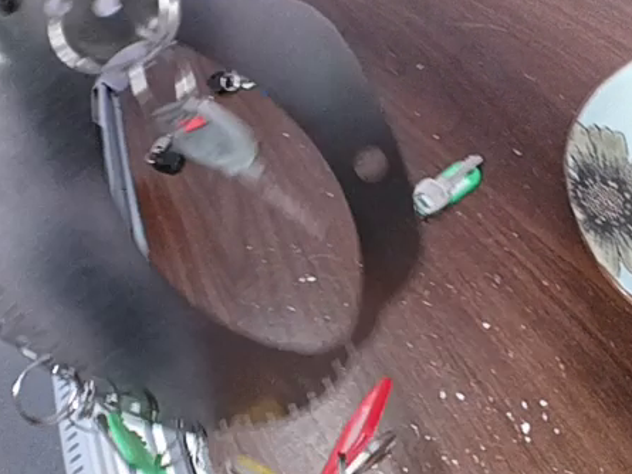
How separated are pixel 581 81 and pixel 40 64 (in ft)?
1.08

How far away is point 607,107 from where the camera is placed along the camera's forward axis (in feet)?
0.83

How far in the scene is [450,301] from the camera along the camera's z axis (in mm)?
269

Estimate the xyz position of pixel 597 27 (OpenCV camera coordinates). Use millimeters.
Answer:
(212, -162, 301)

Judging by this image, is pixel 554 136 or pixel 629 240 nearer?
pixel 629 240

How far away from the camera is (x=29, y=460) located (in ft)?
1.27

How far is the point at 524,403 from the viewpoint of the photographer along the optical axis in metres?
0.22

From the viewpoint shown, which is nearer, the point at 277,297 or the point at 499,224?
the point at 499,224

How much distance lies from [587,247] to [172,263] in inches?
12.62

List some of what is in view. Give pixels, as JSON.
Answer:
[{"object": "red-tagged key", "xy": [357, 429]}]

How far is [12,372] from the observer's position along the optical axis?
46.4 centimetres

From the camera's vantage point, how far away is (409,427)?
246mm

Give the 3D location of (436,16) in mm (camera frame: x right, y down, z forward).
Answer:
(105, -196, 388)

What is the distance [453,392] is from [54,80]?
23.7 centimetres

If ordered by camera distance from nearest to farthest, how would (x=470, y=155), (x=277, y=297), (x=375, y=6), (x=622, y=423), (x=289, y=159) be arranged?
(x=622, y=423)
(x=470, y=155)
(x=277, y=297)
(x=289, y=159)
(x=375, y=6)

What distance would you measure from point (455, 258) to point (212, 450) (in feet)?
0.67

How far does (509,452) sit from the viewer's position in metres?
0.21

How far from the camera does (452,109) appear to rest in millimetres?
332
